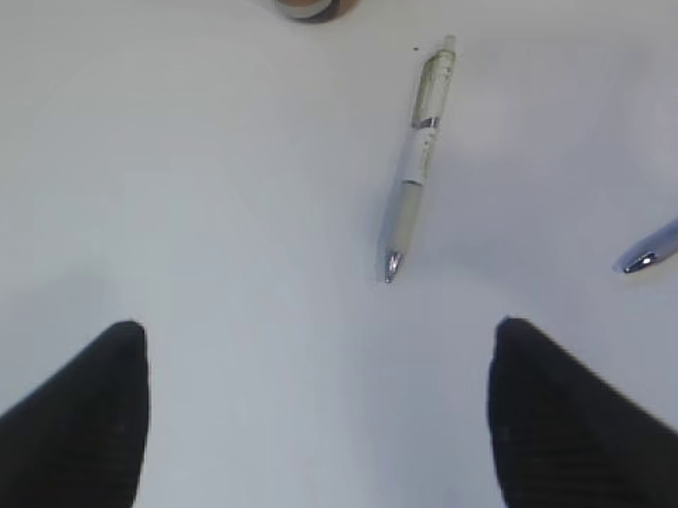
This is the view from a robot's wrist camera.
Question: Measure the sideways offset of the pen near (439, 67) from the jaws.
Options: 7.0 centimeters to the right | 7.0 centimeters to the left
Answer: 7.0 centimeters to the right

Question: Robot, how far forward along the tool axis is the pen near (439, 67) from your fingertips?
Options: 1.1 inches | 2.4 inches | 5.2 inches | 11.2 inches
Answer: 11.2 inches

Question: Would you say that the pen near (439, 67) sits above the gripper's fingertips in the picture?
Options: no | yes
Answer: yes

